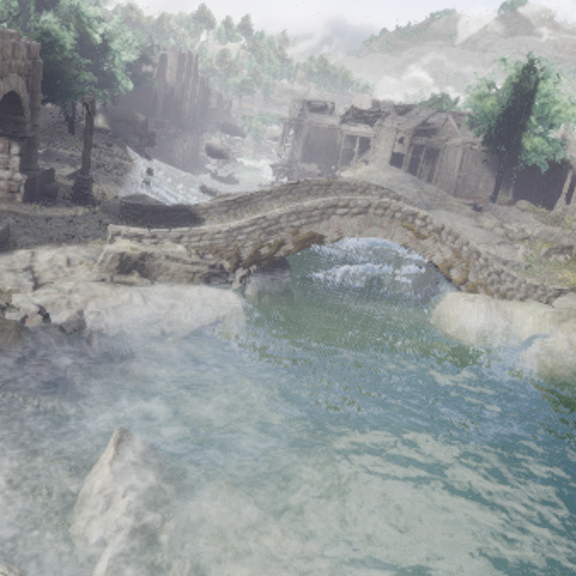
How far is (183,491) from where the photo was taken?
1162 centimetres

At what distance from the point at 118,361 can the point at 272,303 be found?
26.0 feet

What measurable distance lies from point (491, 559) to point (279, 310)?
1158 centimetres

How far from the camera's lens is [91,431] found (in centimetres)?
1272

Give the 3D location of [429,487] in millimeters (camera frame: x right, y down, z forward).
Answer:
(3521, 4786, 13649)

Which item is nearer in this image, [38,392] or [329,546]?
[329,546]

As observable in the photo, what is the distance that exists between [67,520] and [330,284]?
57.2 ft

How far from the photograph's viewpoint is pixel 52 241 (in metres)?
19.9

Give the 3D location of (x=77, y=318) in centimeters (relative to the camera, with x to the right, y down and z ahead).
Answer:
(-544, 70, 1542)

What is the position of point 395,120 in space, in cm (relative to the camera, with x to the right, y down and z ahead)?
(1373, -2133, 6612)

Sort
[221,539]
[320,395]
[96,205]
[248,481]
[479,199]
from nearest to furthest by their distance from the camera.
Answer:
1. [221,539]
2. [248,481]
3. [320,395]
4. [96,205]
5. [479,199]

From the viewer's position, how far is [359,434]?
1536cm

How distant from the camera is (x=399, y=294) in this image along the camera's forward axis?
25991mm

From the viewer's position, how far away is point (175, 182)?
43.3 meters

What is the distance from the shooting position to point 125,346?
15.7 m

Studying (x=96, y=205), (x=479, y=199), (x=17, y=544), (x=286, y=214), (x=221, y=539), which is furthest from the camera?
(x=479, y=199)

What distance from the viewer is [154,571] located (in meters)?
9.66

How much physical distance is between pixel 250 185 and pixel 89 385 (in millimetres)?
40906

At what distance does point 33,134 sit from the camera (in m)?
22.5

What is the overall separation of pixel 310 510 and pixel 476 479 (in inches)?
181

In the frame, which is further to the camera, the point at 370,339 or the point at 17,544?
the point at 370,339

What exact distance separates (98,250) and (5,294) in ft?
14.0

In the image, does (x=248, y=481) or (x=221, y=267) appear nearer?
(x=248, y=481)
